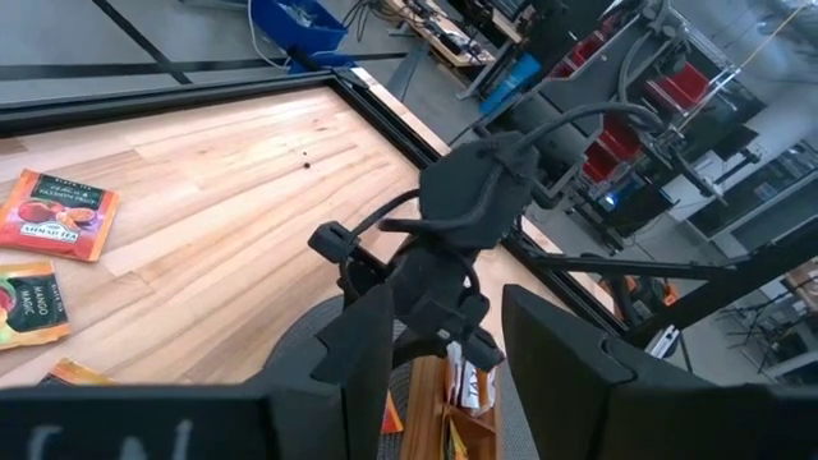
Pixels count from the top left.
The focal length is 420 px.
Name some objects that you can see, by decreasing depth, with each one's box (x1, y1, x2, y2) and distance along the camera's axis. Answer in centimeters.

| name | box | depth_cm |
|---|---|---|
| blue plastic bin | [251, 0, 348, 54] | 267.2 |
| blue plastic bin | [289, 54, 354, 74] | 250.1 |
| round dark gray placemat | [270, 296, 538, 460] | 46.6 |
| wooden box | [400, 356, 501, 460] | 36.9 |
| red tea packet | [0, 170, 119, 261] | 31.5 |
| red tea packet | [0, 262, 70, 350] | 27.3 |
| red tea packet | [38, 359, 115, 386] | 25.9 |

